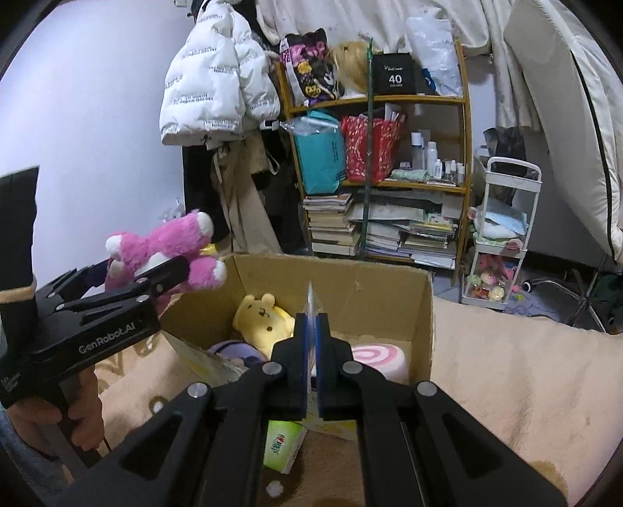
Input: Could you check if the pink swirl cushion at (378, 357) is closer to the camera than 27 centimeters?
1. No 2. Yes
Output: 2
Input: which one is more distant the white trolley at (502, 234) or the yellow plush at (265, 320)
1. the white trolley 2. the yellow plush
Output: 1
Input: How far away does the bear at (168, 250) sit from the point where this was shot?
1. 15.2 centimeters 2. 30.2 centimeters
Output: 1
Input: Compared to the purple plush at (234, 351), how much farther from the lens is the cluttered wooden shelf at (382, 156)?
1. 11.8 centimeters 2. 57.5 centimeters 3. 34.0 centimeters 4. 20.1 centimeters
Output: 2
